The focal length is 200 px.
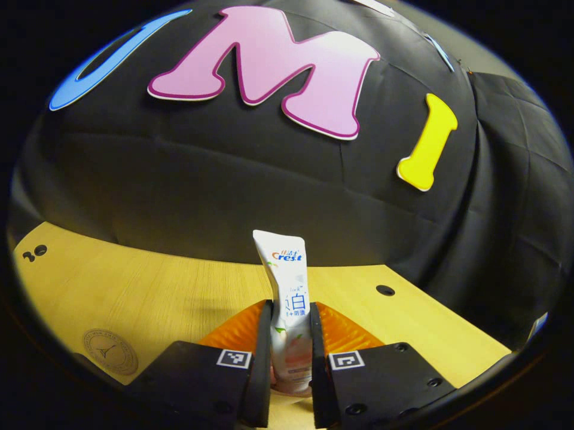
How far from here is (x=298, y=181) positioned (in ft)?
1.077

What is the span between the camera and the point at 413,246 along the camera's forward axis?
0.524 metres

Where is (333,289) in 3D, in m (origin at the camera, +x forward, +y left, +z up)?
(0.387, -0.104, -0.188)

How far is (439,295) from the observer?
1.684ft

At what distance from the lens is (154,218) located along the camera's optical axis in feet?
0.976

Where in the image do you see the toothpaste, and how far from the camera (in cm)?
(288, 286), 12.0 cm

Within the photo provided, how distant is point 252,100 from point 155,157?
180mm

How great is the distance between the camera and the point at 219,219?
33.3 cm

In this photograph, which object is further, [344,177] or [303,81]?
[344,177]

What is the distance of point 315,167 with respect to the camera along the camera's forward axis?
323mm

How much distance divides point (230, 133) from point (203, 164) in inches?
2.71

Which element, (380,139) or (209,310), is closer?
(209,310)

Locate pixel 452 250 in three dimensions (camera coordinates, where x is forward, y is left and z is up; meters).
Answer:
(0.502, -0.617, -0.146)

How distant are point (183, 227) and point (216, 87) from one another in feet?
0.919

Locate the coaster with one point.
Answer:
(110, 351)

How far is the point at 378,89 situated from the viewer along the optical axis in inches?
10.54

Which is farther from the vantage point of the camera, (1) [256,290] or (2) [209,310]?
(1) [256,290]

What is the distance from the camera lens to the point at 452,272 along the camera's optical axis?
49.1 centimetres

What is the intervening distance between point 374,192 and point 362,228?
10.4cm
